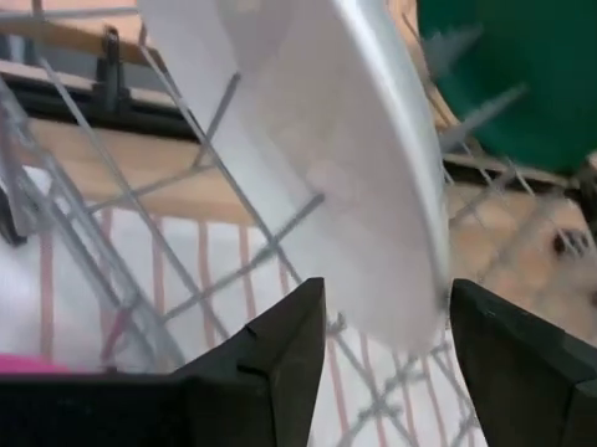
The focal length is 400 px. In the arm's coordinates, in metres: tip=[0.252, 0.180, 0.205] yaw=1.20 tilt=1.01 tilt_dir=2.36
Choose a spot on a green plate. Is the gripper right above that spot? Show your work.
Green plate: pixel (572, 47)
Where the gripper would land: (185, 394)
Error right in the image ≈ 0.205 m
Error up in the image ≈ 0.254 m
Image right, in the arm's axes = (cos(yaw), sin(yaw)) = (cos(1.20), sin(1.20)) = (0.362, 0.932)
Image up, in the arm's axes = (-sin(yaw), cos(yaw)) = (-0.932, 0.362)
Move = error right × image right + error up × image up = 0.205 × (0.362, 0.932) + 0.254 × (-0.932, 0.362) = (-0.163, 0.283) m
New position = tip + move = (0.252, 0.180) + (-0.163, 0.283) = (0.089, 0.463) m
Length of the move = √((-0.163)² + 0.283²) = 0.327 m
Lined up (within 0.02 m)? 0.327 ≥ 0.02, so no
